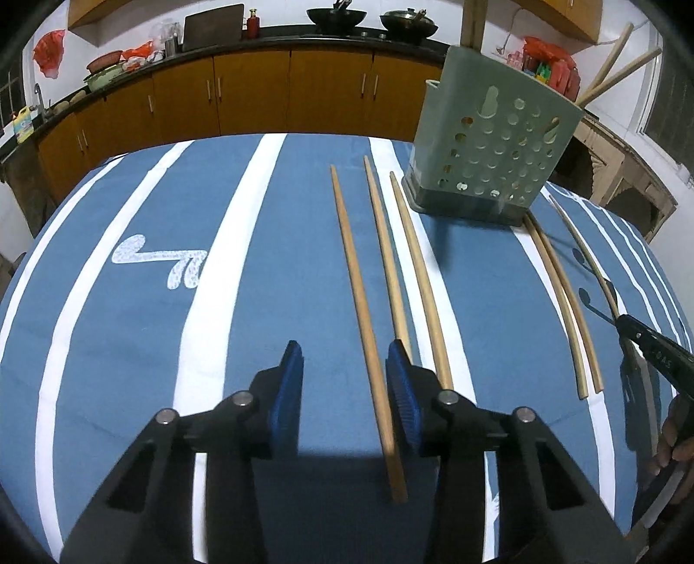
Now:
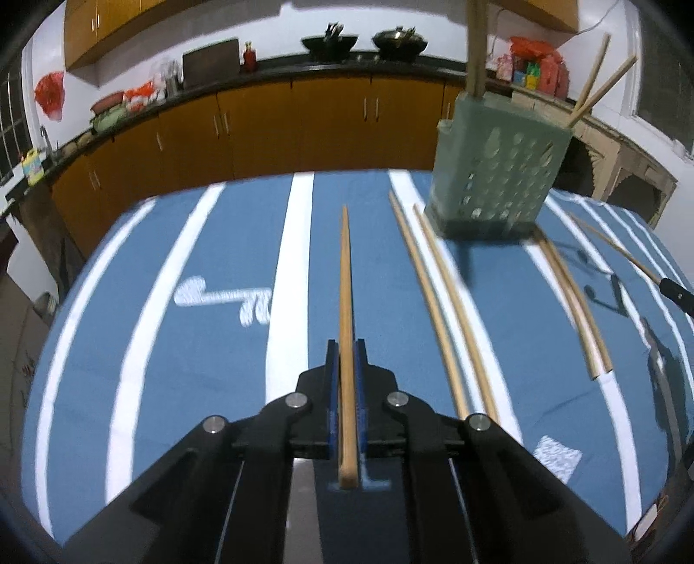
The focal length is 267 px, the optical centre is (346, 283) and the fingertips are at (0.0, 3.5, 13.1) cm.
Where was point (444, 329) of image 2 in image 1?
[405, 314]
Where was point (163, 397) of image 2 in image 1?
[85, 363]
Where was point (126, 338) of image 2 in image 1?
[63, 297]
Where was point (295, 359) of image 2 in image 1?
[215, 330]
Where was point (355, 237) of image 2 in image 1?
[315, 201]
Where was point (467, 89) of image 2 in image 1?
[462, 39]
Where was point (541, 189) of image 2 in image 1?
[541, 171]
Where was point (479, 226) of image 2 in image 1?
[464, 201]
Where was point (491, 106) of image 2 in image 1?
[490, 61]
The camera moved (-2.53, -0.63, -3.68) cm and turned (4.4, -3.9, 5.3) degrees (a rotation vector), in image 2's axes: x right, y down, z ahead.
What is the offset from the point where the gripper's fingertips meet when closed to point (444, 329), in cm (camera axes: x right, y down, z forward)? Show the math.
Match in image 1: (405, 314)
Lens distortion: too large to triangulate
Depth ≈ 18.2 cm
Right of the camera ≈ 7.1 cm
Down from the camera ≈ 3.4 cm
Offset = (right, down, depth) − fingertips = (7.1, 3.4, 18.2) − (0.0, 3.5, 13.1) = (7.1, -0.1, 5.1) cm
Would the fingertips close on that exact spot? no
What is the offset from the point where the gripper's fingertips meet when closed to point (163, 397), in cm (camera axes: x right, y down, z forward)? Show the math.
Match in image 1: (85, 363)
Lens distortion: too large to triangulate
Depth ≈ 14.4 cm
Right of the camera ≈ -13.0 cm
Down from the camera ≈ 8.1 cm
Offset = (right, down, depth) − fingertips = (-13.0, 8.1, 14.4) − (0.0, 3.5, 13.1) = (-13.0, 4.6, 1.3) cm
Would the fingertips close on that exact spot? no
